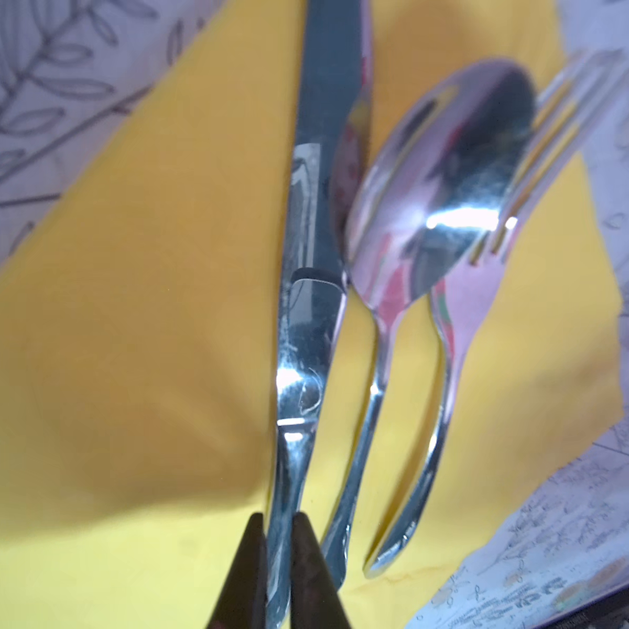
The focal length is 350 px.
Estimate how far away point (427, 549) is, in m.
0.15
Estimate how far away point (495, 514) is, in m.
0.16
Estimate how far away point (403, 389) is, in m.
0.10
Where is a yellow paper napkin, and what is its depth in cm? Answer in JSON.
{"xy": [47, 490], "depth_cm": 7.9}
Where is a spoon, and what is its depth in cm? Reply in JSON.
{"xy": [436, 197], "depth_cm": 6.5}
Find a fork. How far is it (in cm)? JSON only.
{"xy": [572, 106], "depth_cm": 7.9}
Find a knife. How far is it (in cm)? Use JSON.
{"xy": [334, 93], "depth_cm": 6.1}
